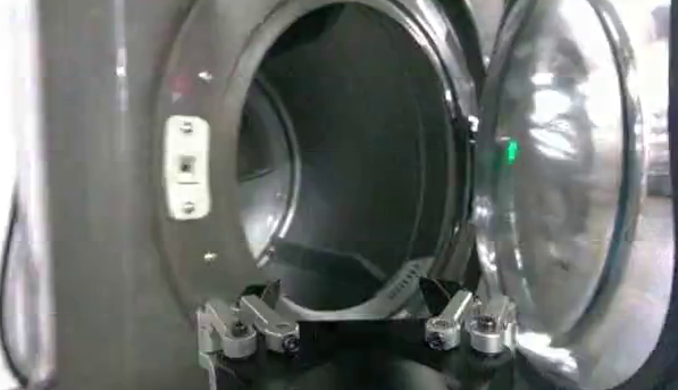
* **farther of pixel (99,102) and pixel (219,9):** pixel (219,9)
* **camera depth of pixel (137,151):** 281mm
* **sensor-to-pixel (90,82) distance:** 259mm
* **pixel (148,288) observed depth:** 288mm
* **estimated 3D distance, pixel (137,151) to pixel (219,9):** 141mm
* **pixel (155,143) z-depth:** 291mm
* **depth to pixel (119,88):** 266mm
